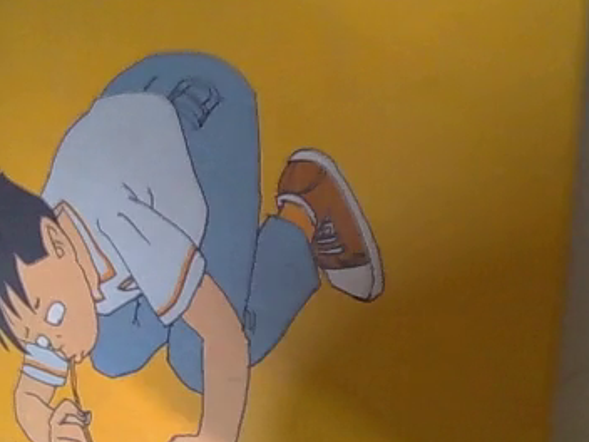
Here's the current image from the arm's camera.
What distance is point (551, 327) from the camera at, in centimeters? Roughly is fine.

I'd say 8 centimeters.

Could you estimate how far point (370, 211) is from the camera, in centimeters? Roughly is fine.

It's roughly 9 centimeters from the lens.

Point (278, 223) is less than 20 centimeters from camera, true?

yes

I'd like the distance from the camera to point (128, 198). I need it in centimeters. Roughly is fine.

It's 12 centimeters away.

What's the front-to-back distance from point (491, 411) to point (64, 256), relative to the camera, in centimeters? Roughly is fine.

Close to 4 centimeters.

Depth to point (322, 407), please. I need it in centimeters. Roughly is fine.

It's about 10 centimeters away.

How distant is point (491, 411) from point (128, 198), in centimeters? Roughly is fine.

approx 7 centimeters

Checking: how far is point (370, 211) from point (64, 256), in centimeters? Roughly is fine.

approx 6 centimeters

